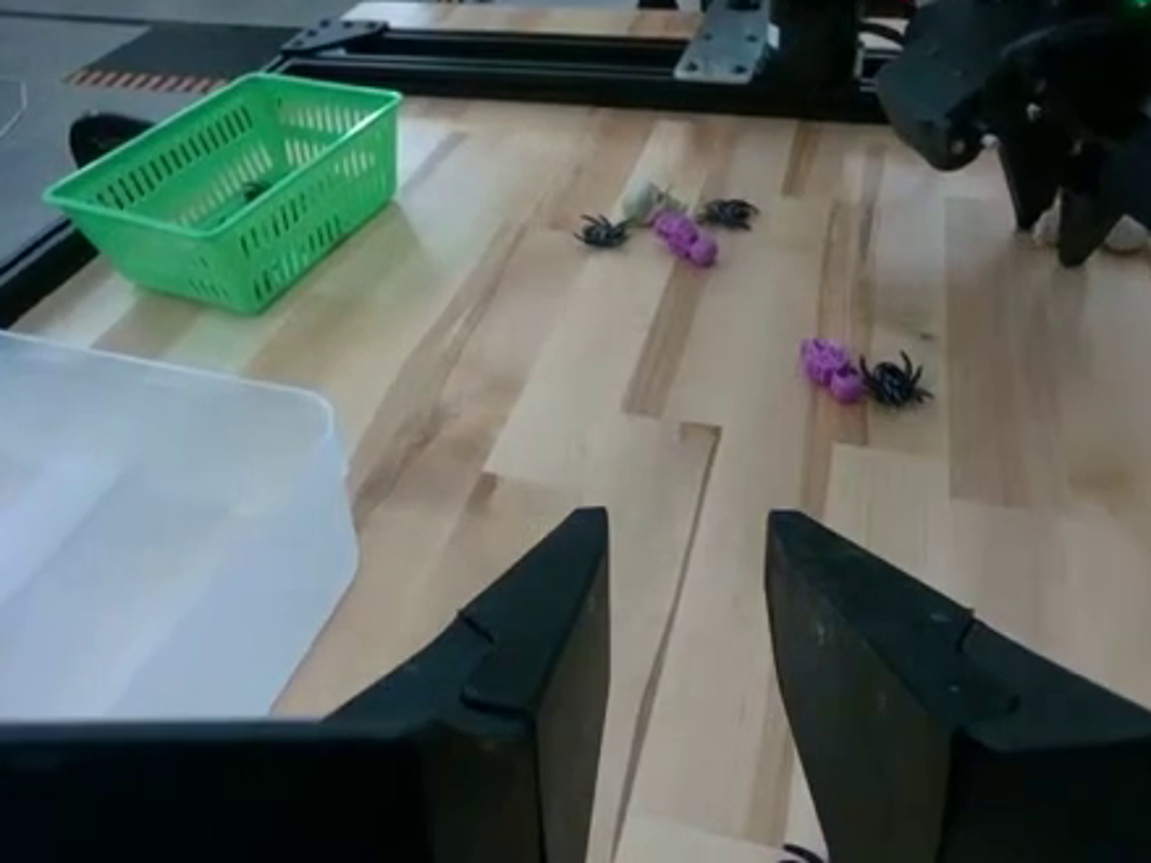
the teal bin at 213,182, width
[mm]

Around 163 mm.

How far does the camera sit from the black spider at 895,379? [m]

Around 0.352 m.

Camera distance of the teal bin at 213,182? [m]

Around 0.482 m.

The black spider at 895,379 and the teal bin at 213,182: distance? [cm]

Around 38.7 cm.

